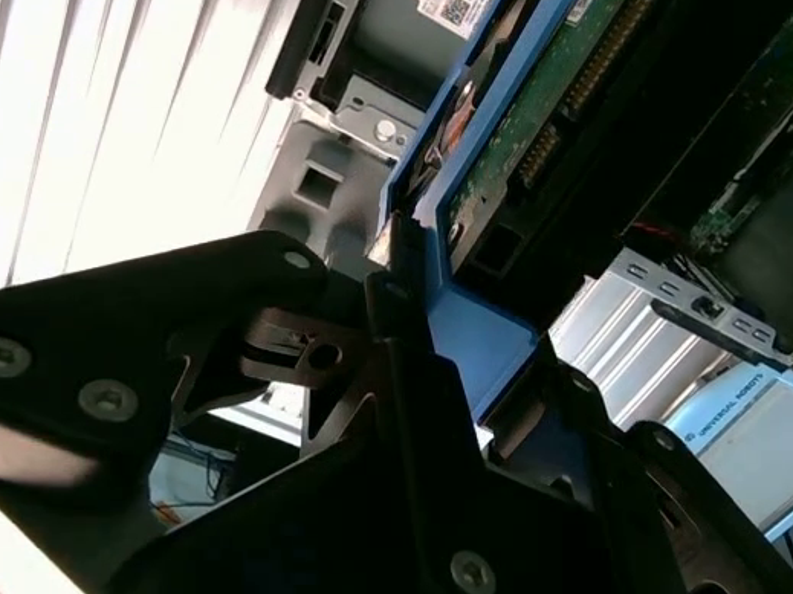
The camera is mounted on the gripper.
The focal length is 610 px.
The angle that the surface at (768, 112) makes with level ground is 88 degrees.
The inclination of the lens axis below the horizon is 61 degrees.
